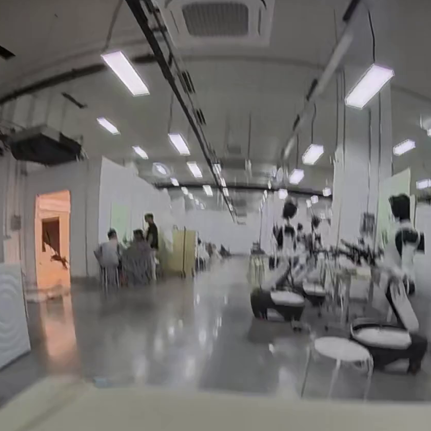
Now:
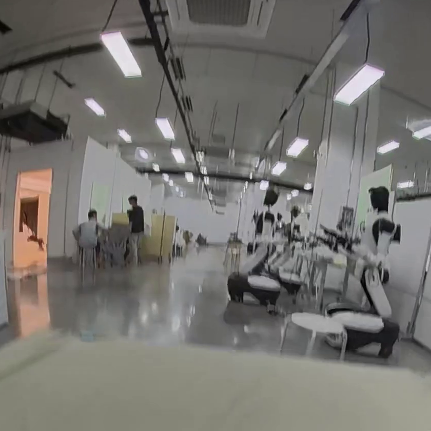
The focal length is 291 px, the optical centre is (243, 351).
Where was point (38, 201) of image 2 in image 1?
[59, 221]
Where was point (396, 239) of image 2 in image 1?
[420, 249]
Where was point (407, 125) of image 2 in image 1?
[420, 123]
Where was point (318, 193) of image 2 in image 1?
[337, 202]
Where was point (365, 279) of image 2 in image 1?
[390, 293]
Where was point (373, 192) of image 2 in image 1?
[393, 200]
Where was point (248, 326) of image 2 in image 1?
[272, 345]
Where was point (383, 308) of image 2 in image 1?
[409, 322]
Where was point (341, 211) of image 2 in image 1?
[362, 218]
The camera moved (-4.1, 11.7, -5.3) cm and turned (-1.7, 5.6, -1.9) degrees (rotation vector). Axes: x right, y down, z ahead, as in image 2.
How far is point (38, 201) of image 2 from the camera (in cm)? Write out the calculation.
Same point in image 1: (59, 221)
Lens distortion: too large to triangulate
Estimated depth ≈ 537.8 cm
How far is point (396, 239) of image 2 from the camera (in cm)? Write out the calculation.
Same point in image 1: (420, 249)
Lens distortion: too large to triangulate
Estimated depth ≈ 229.4 cm
